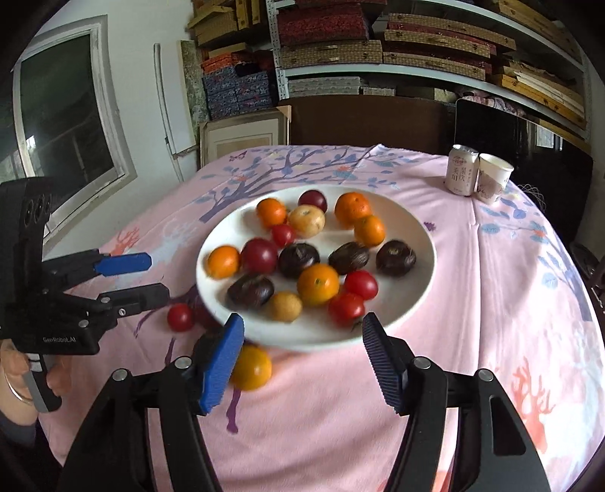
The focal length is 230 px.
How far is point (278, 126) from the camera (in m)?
1.135
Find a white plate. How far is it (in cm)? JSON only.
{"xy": [397, 299], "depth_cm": 19.7}
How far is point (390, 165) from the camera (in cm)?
47.8
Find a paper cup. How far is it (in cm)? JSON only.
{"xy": [494, 170], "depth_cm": 28.8}
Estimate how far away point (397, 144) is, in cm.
100.9
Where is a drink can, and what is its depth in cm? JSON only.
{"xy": [463, 159], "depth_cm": 32.4}
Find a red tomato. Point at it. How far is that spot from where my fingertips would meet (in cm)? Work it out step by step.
Where the fingertips would meet: pixel (306, 322), depth ~ 12.9 cm
Red tomato: pixel (360, 282), depth ~ 19.7 cm
Ahead = object depth - fingertip depth = 19.7 - 12.9 = 6.8 cm
Right of the fingertips ~ 4.7 cm
Down from the fingertips ~ -1.5 cm
Total distance = sqrt(ahead**2 + right**2 + down**2) = sqrt(6.8**2 + 4.7**2 + (-1.5)**2) = 8.4 cm
